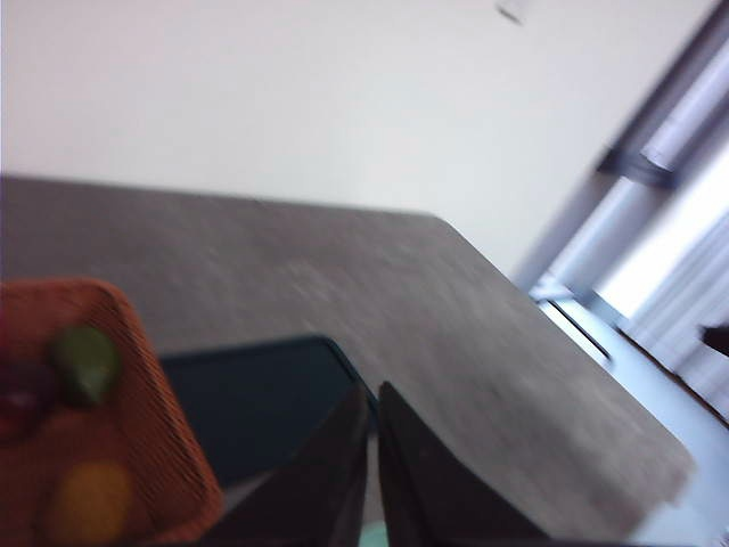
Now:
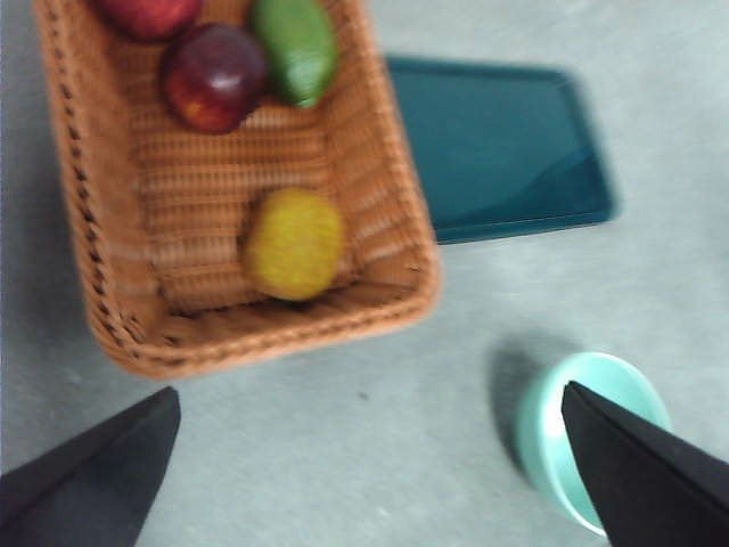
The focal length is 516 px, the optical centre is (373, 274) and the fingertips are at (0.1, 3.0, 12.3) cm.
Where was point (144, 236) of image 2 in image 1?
out of view
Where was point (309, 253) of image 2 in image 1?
[98, 508]
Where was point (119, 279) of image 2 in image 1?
out of view
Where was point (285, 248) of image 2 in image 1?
[74, 509]
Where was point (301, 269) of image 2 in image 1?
[91, 523]
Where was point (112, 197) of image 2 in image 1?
out of view
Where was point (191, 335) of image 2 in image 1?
out of view
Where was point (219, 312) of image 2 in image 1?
out of view
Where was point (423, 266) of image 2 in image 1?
[201, 493]
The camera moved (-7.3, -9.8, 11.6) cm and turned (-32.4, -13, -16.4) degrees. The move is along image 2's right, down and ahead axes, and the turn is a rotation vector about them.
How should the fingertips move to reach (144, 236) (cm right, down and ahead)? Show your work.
In image 1: out of view, so can't triangulate
Estimated depth ~ 30.8 cm
Right of the camera = (x - centre x) * depth / focal length = (144 - 373) * 30.8 / 516 = -13.7 cm
Down from the camera = (y - centre y) * depth / focal length = (236 - 274) * 30.8 / 516 = -2.3 cm
From the fingertips = (right, down, depth) - fingertips = (-13.7, -2.3, 30.8) - (0.1, 3.0, 12.3) = (-13.8, -5.3, 18.5) cm
If I closed now, would that point be between the fingertips? no
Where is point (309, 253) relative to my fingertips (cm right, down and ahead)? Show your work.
In image 1: (98, 508)
Lens distortion: small
Corrected for the turn = (98, 508) rotated by (32.4, 13, 16.4) degrees = (236, 138)
Disparity in y = 138 - 253 = -115 px
Pixels from centre = 138 - 274 = -136 px
Depth = (focal length * move down - pixels from centre * move ahead) / disparity = (516 * (-9.8) - (-136) * 11.6) / (-115) = (-5056.8 - (-1577.6)) / (-115) = -3479.2 / (-115) = 30.3 cm
Right of the camera = (x - centre x) * depth / focal length = (309 - 373) * 30.3 / 516 = -3.8 cm
Down from the camera = (y - centre y) * depth / focal length = (253 - 274) * 30.3 / 516 = -1.2 cm
From the fingertips = (right, down, depth) - fingertips = (-3.8, -1.2, 30.3) - (0.1, 3.0, 12.3) = (-3.9, -4.2, 18.0) cm
If I closed now, would that point be between the fingertips? no
